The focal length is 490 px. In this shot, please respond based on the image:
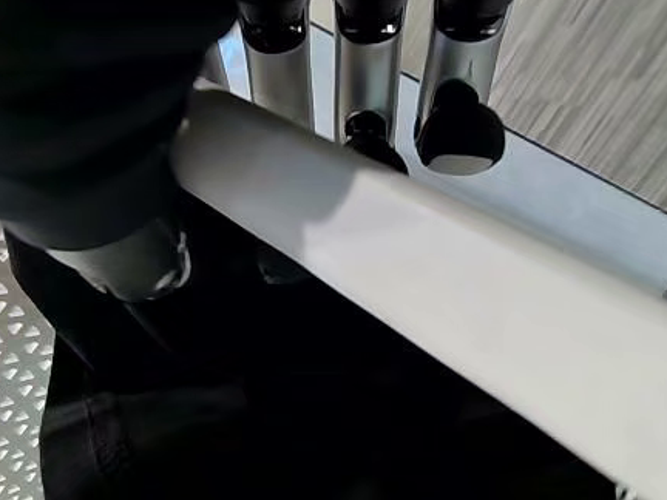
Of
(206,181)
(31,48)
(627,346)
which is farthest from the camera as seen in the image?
(206,181)

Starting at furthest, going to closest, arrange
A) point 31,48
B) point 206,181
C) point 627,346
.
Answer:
1. point 206,181
2. point 627,346
3. point 31,48

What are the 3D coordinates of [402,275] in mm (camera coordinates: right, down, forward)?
(10, 4, 74)

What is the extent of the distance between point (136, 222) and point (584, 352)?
73 millimetres

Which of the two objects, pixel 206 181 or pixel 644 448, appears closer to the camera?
pixel 644 448

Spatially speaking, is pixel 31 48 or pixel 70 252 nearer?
pixel 31 48

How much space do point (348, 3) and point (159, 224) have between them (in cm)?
6.4

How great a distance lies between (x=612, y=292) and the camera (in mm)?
71

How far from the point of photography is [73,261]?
82 mm

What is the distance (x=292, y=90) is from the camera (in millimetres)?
151

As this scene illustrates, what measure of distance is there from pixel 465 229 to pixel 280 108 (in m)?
0.091

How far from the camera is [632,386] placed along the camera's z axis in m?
0.064

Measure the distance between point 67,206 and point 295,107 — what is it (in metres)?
0.097

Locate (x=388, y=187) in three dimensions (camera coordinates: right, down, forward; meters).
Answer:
(0.009, -0.010, 0.081)

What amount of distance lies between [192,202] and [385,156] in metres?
0.059

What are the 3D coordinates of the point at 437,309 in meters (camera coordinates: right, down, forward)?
(0.015, 0.009, 0.072)

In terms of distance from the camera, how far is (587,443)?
0.210 ft

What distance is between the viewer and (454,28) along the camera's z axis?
0.396ft

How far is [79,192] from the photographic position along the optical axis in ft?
0.221

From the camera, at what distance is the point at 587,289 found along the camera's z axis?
71 millimetres

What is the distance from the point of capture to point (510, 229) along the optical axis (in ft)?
0.255

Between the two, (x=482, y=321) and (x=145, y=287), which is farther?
(x=145, y=287)
